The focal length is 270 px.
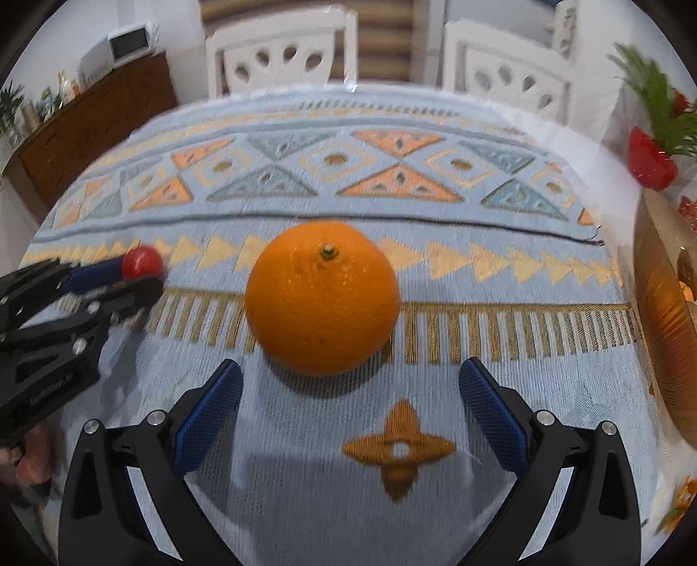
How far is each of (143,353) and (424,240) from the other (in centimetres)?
17.3

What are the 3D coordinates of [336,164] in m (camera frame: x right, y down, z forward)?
(-0.009, -0.094, 0.191)

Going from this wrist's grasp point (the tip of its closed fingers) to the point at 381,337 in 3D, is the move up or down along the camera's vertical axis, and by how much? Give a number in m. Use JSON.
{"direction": "up", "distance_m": 0.020}

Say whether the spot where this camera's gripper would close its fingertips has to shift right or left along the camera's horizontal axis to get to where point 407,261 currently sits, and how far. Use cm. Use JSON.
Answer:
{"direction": "right", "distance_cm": 3.0}

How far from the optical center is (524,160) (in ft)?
0.66

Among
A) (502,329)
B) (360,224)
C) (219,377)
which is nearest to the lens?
(219,377)

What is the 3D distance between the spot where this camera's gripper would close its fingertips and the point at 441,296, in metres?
0.06

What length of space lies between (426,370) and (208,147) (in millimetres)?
277

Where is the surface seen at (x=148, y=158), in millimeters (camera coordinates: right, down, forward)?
(-250, -161, 237)

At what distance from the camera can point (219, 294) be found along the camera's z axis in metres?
0.13

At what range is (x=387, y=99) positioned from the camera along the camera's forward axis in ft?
0.99

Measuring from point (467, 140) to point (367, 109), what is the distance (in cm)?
11.5

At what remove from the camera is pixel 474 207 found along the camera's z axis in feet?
0.54

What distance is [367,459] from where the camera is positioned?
90 millimetres

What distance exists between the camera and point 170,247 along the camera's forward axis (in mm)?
154

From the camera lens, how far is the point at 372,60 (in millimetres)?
1160

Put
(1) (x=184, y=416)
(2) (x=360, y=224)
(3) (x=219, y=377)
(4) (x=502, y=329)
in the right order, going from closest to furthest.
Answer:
(1) (x=184, y=416), (3) (x=219, y=377), (4) (x=502, y=329), (2) (x=360, y=224)

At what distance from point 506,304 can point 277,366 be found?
0.389 feet

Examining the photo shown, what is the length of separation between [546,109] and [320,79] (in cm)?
54.8

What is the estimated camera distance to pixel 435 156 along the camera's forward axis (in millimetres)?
195

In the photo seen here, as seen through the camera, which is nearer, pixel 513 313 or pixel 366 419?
pixel 366 419

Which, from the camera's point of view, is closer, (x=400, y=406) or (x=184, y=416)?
(x=184, y=416)

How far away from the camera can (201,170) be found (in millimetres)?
201

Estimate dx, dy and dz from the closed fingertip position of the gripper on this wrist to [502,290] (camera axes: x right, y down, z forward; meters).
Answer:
(0.082, -0.035, 0.000)

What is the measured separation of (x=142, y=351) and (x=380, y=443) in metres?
0.13

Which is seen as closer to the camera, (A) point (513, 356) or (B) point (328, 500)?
(B) point (328, 500)

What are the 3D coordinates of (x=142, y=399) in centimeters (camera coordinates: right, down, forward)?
(-10.7, 5.8, 9.9)
